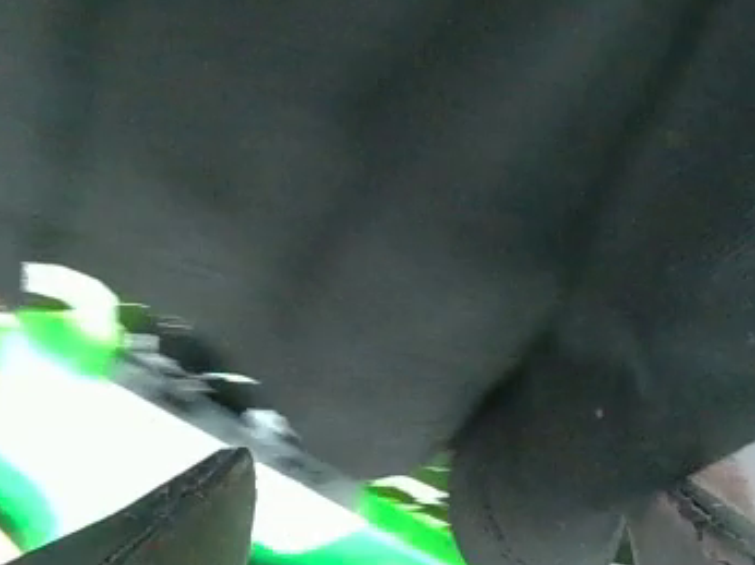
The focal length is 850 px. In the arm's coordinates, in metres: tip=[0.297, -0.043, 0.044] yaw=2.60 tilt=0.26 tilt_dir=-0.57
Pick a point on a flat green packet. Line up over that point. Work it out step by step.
Flat green packet: at (404, 533)
Spot straight below the gripper: (474, 371)
Gap right in the picture ≈ -0.016 m
Gap up in the picture ≈ -0.072 m
Picture right, in the arm's axes = (cos(yaw), sin(yaw)) = (cos(2.60), sin(2.60)) = (-0.857, 0.516)
Picture up, in the arm's axes = (-sin(yaw), cos(yaw)) = (-0.516, -0.857)
Move = gap right × picture right + gap up × picture up = -0.016 × (-0.857, 0.516) + (-0.072) × (-0.516, -0.857) = (0.051, 0.053) m
Target = tip + move = (0.297, -0.043) + (0.051, 0.053) = (0.348, 0.010) m
Length of the move = √(0.051² + 0.053²) = 0.074 m
Lined up before moving (within 0.02 m)? 0.074 ≥ 0.02, so no
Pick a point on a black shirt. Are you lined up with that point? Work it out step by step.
Black shirt: at (564, 502)
Spot straight below the gripper: (474, 371)
Gap right in the picture ≈ 0.022 m
Gap up in the picture ≈ -0.010 m
Picture right, in the arm's axes = (cos(yaw), sin(yaw)) = (cos(2.60), sin(2.60)) = (-0.857, 0.516)
Picture up, in the arm's axes = (-sin(yaw), cos(yaw)) = (-0.516, -0.857)
Move = gap right × picture right + gap up × picture up = 0.022 × (-0.857, 0.516) + (-0.010) × (-0.516, -0.857) = (-0.014, 0.020) m
Target = tip + move = (0.297, -0.043) + (-0.014, 0.020) = (0.283, -0.023) m
Length of the move = √((-0.014)² + 0.020²) = 0.024 m
Lined up (within 0.02 m)? 0.024 ≥ 0.02, so no
